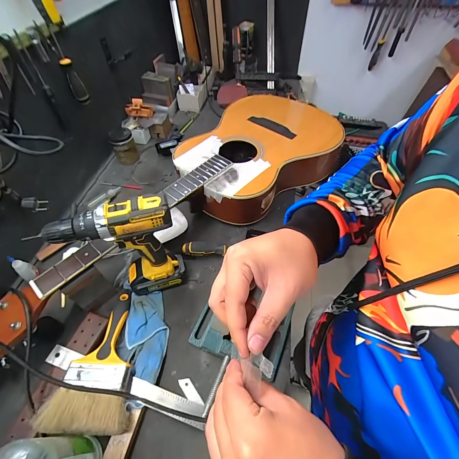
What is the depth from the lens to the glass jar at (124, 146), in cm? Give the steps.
Edge pixels: (116, 128), (130, 164)
True size across the line of sight ≈ 12.1 cm
Size in pixels = √((130 - 116)² + (164 - 128)²) = 39 px
Focal length ≈ 250 px
Distance from the camera = focal length · true size / size in pixels = 250 · 12.1 / 39 = 77.6 cm
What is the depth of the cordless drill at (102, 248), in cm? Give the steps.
Edge pixels: (31, 288), (184, 216)
True size across the line of sight ≈ 31.8 cm
Size in pixels = √((184 - 31)² + (288 - 216)²) = 169 px
Distance from the camera = focal length · true size / size in pixels = 250 · 31.8 / 169 = 47.0 cm
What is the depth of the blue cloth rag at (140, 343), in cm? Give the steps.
Edge pixels: (157, 291), (133, 376)
True size across the line of sight ≈ 16.3 cm
Size in pixels = √((157 - 133)² + (376 - 291)²) = 88 px
Distance from the camera = focal length · true size / size in pixels = 250 · 16.3 / 88 = 46.3 cm
